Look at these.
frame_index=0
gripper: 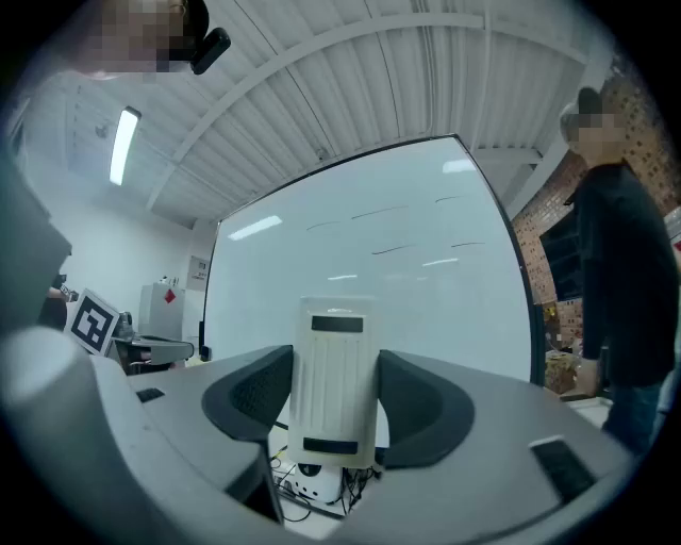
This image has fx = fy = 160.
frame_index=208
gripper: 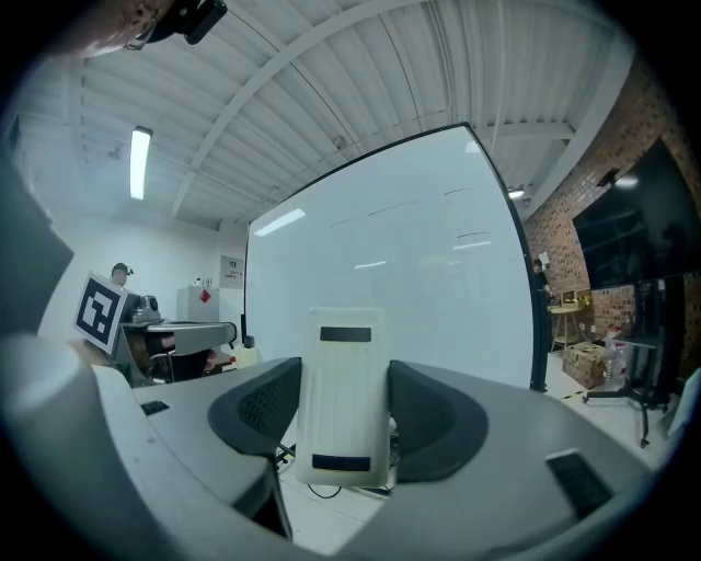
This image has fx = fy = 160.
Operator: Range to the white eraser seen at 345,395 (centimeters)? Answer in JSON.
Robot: {"value_cm": 10}
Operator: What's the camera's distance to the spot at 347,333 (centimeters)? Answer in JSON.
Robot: {"value_cm": 11}
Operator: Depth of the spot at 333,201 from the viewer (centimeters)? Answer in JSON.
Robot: {"value_cm": 59}
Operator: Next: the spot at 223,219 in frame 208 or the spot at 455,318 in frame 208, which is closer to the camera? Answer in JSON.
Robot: {"value": "spot at 455,318 in frame 208"}
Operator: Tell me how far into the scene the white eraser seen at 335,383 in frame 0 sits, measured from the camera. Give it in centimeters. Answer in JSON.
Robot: {"value_cm": 8}
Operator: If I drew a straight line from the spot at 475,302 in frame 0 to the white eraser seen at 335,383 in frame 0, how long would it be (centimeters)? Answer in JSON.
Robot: {"value_cm": 35}
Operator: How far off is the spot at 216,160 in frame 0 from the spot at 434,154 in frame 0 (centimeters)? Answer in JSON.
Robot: {"value_cm": 207}
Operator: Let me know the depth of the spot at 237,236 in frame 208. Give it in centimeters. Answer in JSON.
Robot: {"value_cm": 265}
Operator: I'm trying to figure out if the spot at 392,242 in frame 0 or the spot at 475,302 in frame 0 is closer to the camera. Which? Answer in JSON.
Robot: {"value": "spot at 475,302 in frame 0"}
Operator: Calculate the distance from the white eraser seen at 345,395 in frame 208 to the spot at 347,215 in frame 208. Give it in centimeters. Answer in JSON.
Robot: {"value_cm": 55}
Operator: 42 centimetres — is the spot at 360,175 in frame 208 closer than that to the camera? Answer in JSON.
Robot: {"value": false}
